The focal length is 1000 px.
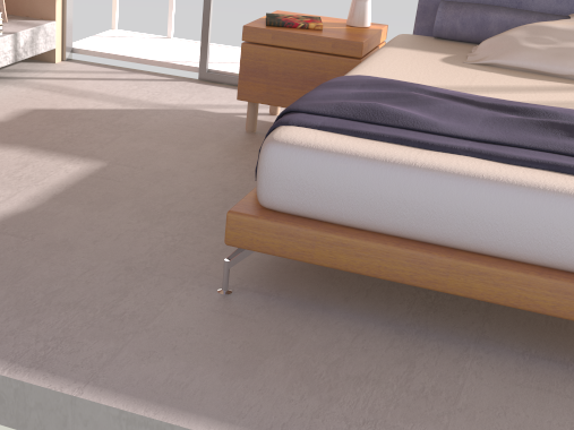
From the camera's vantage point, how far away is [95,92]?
19.4 ft

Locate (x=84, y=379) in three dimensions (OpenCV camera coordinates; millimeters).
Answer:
(-591, 481, 2874)

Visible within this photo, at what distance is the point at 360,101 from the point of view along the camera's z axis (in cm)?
380

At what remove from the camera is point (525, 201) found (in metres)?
3.15

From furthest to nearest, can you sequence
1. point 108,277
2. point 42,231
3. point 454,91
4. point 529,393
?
point 454,91
point 42,231
point 108,277
point 529,393

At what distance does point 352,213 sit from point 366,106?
1.63 ft

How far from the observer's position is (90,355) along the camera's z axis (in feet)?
9.87

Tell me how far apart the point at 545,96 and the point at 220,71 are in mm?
2615

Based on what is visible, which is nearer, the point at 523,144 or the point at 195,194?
the point at 523,144

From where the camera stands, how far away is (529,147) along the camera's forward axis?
3448mm

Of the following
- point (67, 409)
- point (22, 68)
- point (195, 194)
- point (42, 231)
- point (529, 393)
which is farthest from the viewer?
point (22, 68)

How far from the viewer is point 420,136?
348 centimetres

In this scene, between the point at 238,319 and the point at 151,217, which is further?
the point at 151,217

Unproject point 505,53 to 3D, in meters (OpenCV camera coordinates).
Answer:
(0.97, -0.72, 4.68)

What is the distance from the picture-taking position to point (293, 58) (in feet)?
16.9

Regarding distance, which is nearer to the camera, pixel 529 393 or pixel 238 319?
pixel 529 393

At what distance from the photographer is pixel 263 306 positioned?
3.46 m

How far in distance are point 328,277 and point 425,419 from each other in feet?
3.13

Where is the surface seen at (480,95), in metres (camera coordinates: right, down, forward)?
(0.77, -0.47, 4.17)

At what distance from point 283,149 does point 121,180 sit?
1.38m

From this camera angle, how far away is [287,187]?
3.38m

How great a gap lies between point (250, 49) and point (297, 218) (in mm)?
2007

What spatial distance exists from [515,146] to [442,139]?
24 centimetres
